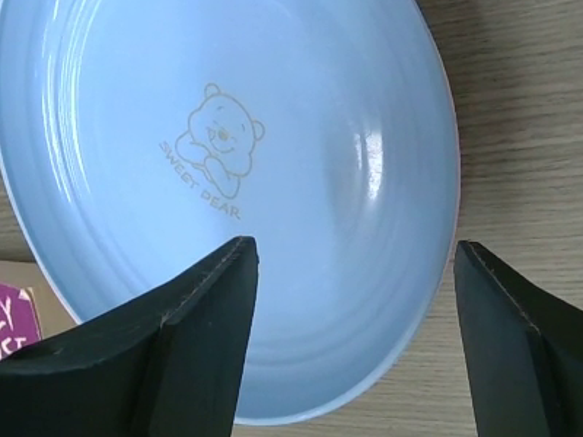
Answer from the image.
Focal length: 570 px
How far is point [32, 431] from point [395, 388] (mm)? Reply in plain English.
About 202mm apart.
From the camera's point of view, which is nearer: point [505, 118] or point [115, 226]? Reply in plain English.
Point [505, 118], it seems.
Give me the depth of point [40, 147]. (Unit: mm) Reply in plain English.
It's roughly 254mm from the lens.
